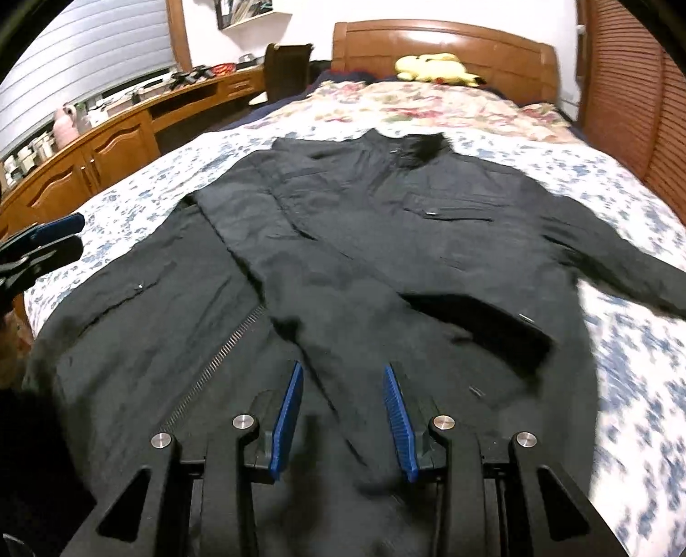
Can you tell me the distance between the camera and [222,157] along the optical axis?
2.030 ft

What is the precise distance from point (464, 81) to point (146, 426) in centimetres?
174.8

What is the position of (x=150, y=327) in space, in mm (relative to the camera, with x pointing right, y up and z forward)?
(-176, -41, 222)

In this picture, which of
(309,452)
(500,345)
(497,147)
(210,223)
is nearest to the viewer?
(309,452)

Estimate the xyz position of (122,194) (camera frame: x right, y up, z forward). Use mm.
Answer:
(-567, 234, 575)

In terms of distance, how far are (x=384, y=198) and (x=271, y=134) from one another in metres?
0.513

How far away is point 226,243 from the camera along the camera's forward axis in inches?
12.06

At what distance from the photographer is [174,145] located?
1.242m

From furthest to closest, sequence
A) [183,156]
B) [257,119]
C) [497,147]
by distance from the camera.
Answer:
[257,119] > [183,156] > [497,147]

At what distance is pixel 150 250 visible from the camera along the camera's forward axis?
32.4 centimetres

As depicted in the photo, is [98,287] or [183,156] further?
[183,156]

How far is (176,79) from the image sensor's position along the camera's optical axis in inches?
48.59

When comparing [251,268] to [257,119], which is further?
[257,119]

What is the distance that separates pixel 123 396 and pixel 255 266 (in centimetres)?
16.3

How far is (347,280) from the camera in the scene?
0.743ft

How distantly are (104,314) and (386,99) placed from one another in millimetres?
1292

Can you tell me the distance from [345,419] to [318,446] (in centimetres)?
2.3

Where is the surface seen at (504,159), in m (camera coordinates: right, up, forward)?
(0.330, 0.253, 0.502)

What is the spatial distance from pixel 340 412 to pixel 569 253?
294 millimetres

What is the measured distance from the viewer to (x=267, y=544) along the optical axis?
0.330ft

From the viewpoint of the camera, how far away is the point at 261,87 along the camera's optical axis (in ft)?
5.315

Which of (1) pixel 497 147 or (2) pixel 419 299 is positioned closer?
(2) pixel 419 299

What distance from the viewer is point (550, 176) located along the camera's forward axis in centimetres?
43.1
